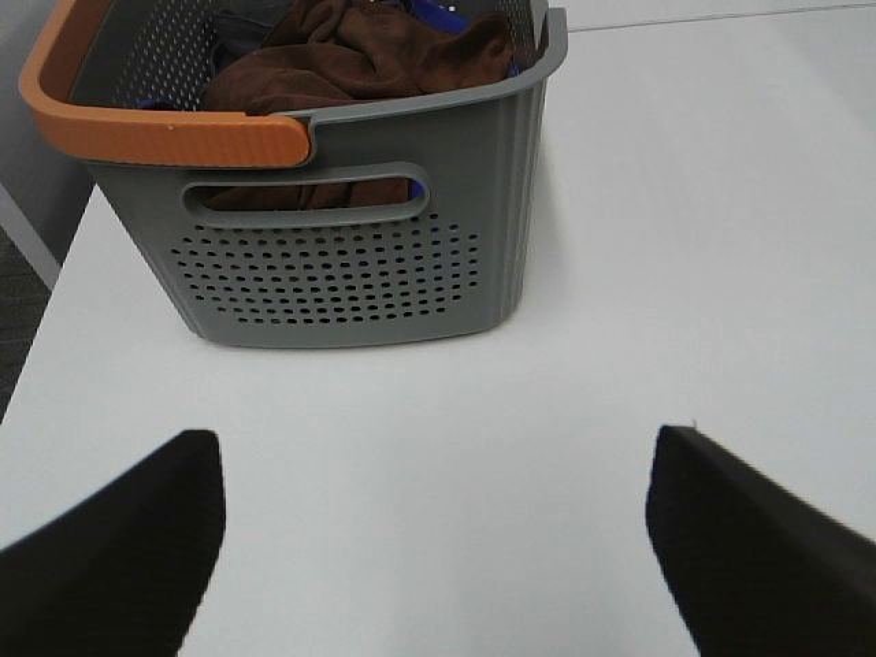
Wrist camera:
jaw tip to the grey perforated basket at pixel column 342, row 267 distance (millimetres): 267
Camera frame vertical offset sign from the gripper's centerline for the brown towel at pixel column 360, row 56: up
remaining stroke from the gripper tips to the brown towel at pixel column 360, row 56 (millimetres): 418
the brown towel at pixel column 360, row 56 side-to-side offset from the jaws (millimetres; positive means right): -48
